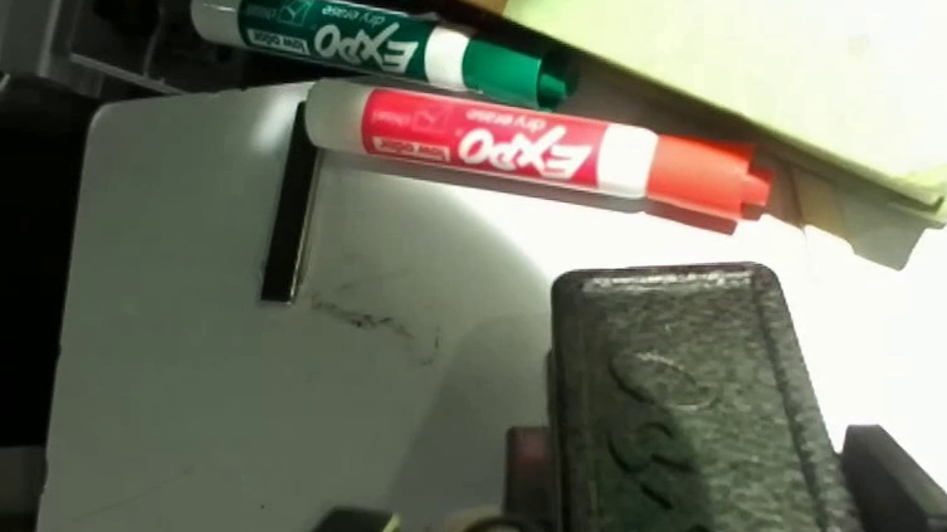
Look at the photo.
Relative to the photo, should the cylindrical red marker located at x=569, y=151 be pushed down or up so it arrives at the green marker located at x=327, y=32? up
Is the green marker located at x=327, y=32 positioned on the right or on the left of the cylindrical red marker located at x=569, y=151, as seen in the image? left
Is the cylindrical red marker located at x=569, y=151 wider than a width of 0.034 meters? nope
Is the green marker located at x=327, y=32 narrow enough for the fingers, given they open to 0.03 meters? yep
